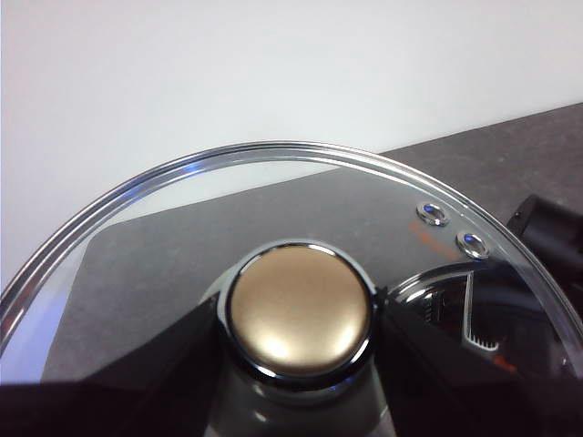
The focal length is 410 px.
Question: Does the lid at (138, 237) fall at a range of less than 30 cm from the camera?
1: Yes
2: No
Answer: 2

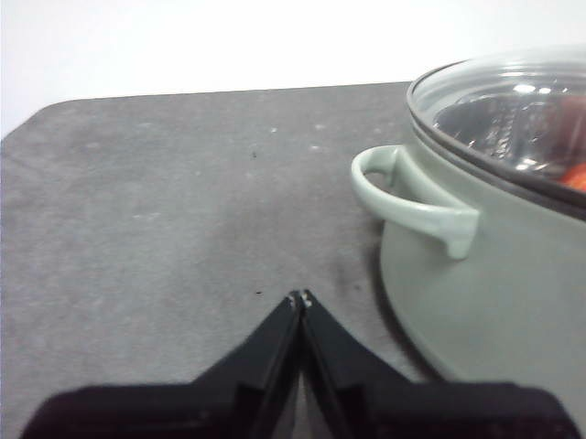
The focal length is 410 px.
Question: Does the bare counter at (183, 200) fall at a range of less than 25 cm from the camera?
1: No
2: Yes
Answer: 1

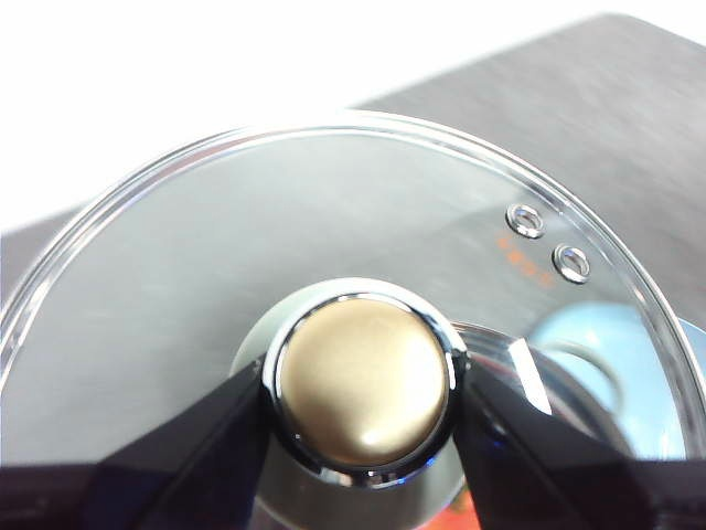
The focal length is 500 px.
Question: Does the spot at pixel (677, 125) fall at a range of less than 30 cm from the camera?
1: No
2: Yes
Answer: 1

